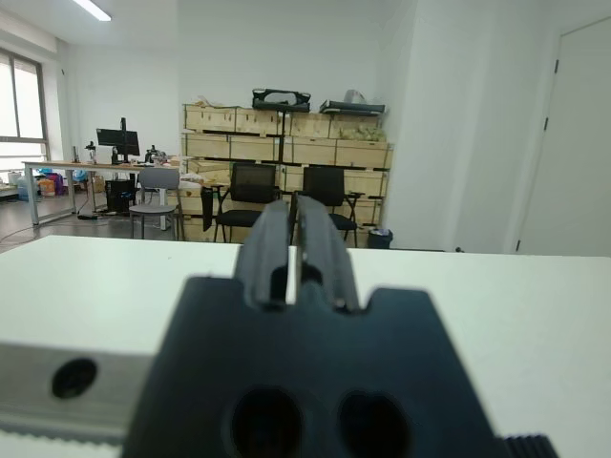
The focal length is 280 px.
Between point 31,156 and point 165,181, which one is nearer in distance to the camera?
point 165,181

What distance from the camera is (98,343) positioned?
12.23 inches

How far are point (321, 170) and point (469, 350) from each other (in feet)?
7.888

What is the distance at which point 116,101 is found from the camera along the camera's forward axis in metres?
3.895

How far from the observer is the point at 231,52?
2962 mm

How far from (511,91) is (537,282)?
8.302 feet

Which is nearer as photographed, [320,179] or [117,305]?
[117,305]

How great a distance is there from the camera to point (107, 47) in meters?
3.741

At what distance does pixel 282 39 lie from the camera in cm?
293.2

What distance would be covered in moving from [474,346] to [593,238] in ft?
7.659

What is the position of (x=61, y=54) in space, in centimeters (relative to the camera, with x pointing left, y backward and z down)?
(320.4, -381.7, -245.9)

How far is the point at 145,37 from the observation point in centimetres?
359.5

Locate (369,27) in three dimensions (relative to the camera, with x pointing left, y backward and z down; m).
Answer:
(-0.811, -2.884, -2.102)

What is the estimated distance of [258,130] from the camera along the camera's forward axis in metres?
2.874

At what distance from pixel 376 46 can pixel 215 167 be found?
2109mm

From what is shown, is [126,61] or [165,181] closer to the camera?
[165,181]

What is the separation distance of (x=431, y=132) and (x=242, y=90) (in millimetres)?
1969

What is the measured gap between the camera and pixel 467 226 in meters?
2.560

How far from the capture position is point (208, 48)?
295.7 centimetres

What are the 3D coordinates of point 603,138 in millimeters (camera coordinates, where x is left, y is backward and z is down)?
(-2064, -1765, -609)

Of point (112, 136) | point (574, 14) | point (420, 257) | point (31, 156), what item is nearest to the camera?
point (420, 257)

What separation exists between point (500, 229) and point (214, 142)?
2864mm

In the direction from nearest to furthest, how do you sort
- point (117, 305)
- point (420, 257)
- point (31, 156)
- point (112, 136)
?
point (117, 305) → point (420, 257) → point (112, 136) → point (31, 156)
